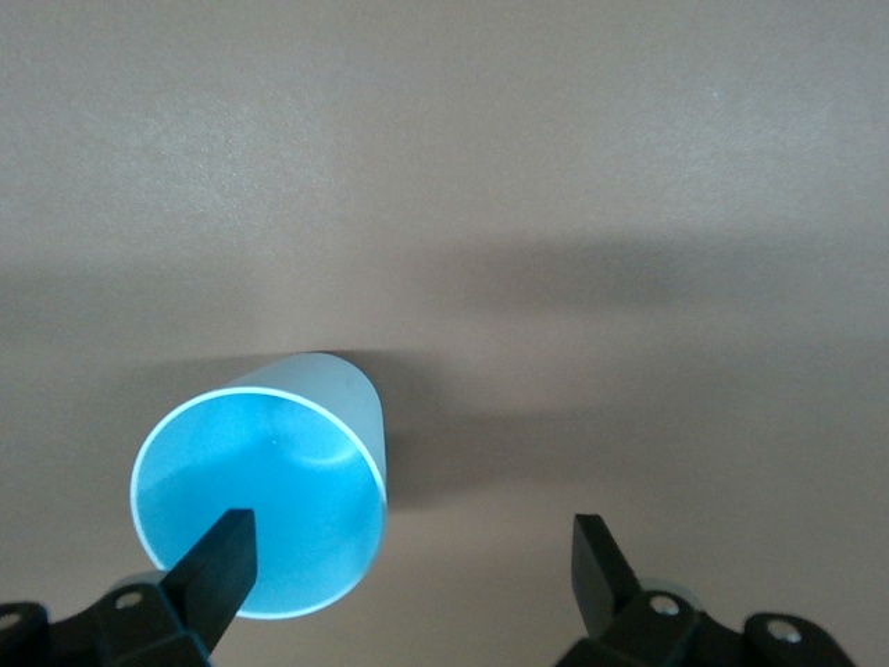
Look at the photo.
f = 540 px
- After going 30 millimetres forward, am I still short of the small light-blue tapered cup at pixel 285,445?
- Yep
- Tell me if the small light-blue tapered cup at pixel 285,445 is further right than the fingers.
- Nope
